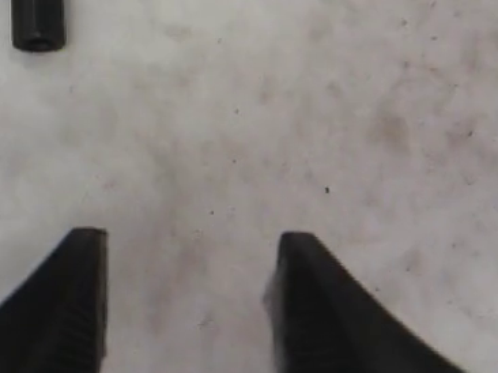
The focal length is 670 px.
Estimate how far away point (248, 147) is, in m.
0.241
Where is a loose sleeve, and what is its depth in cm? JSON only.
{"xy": [36, 0], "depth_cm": 22.1}
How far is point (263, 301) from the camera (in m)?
0.228
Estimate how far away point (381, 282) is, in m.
0.241
